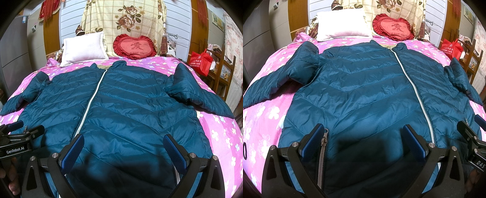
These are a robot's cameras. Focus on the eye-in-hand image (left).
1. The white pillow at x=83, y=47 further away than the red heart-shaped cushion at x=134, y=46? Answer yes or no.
No
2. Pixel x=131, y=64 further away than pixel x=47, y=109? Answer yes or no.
Yes
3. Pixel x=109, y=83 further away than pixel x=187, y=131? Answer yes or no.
Yes
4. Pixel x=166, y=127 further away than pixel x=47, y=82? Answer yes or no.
No
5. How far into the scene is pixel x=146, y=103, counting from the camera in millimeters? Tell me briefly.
The z-distance from the camera to pixel x=146, y=103 is 225 mm.
